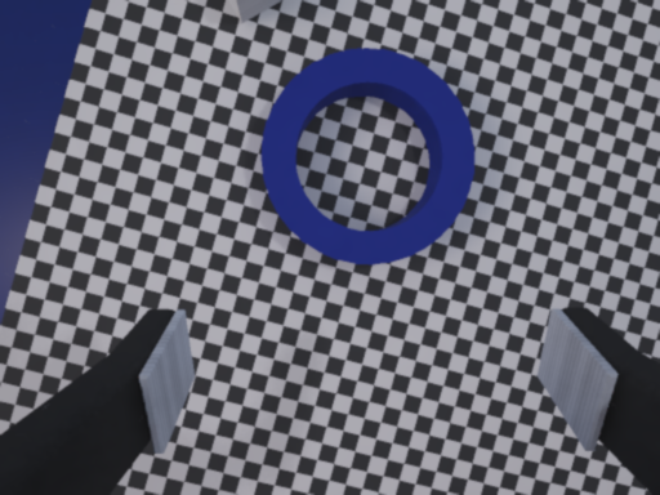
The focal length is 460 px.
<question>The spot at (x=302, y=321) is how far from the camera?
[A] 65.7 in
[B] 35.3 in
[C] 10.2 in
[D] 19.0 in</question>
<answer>[C] 10.2 in</answer>
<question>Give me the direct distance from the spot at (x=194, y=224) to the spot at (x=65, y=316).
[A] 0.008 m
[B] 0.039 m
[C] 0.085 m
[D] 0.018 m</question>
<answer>[C] 0.085 m</answer>
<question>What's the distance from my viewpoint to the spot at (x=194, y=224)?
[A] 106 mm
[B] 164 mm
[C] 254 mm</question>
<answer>[C] 254 mm</answer>
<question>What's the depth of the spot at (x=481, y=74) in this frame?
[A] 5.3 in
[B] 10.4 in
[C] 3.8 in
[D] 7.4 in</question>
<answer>[B] 10.4 in</answer>
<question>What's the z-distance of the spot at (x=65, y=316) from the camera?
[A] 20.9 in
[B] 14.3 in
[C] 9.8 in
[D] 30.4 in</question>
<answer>[C] 9.8 in</answer>
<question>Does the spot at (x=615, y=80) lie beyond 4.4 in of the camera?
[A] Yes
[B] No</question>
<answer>[A] Yes</answer>
